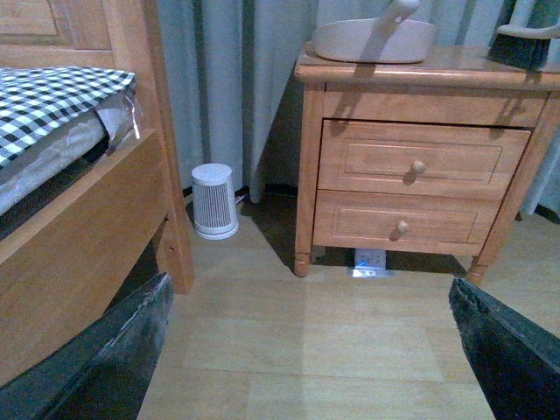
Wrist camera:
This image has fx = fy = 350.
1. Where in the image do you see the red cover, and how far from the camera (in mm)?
red cover not visible
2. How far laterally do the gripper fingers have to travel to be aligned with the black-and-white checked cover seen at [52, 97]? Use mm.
left: 277
